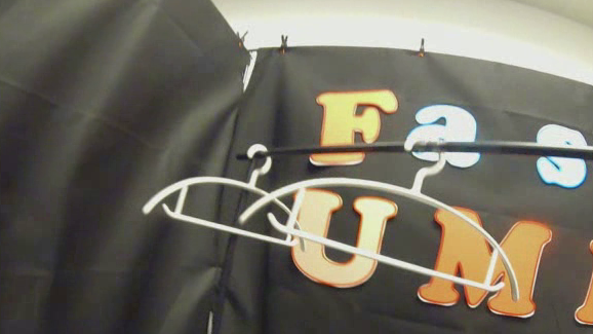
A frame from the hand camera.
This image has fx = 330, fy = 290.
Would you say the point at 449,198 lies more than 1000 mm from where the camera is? No
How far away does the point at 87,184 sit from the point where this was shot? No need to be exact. 635 mm
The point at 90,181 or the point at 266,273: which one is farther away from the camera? The point at 266,273
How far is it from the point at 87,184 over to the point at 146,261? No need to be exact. 307 mm
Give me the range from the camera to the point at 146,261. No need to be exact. 799 mm
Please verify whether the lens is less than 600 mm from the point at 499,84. No
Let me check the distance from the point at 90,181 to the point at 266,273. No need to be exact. 645 mm
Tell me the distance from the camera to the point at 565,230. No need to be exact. 692 mm
